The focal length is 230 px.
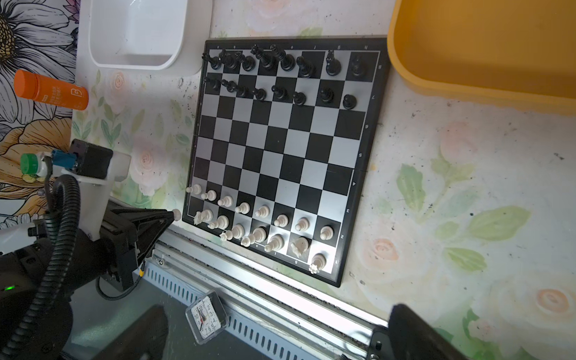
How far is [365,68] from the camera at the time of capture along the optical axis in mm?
280

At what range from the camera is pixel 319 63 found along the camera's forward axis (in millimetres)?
301

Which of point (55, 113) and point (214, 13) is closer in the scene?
point (214, 13)

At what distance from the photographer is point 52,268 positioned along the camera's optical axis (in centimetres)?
15.0

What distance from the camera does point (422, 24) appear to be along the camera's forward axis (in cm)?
26.8

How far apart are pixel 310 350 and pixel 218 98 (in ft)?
1.24

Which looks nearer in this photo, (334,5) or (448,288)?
(448,288)

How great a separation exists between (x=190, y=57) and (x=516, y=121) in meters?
0.42

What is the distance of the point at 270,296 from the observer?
0.37 metres

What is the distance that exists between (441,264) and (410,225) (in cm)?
4.9

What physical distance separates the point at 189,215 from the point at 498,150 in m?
0.42

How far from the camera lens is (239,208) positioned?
13.09 inches

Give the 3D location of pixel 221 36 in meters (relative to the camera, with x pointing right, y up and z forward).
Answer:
(-0.110, 0.218, 0.381)

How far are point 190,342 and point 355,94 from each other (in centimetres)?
48.2

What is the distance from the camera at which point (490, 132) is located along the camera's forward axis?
0.822 ft

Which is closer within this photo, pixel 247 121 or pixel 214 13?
pixel 247 121

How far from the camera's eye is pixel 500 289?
249mm

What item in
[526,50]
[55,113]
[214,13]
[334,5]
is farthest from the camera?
[55,113]

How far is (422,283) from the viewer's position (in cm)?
27.6

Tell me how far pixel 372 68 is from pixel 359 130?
68 millimetres

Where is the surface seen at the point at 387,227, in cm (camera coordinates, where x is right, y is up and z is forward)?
(12.0, -5.5, 28.9)

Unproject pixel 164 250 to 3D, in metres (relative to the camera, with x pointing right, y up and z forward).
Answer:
(-0.244, -0.131, 0.448)

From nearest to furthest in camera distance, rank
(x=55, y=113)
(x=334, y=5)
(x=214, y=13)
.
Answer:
(x=334, y=5) → (x=214, y=13) → (x=55, y=113)
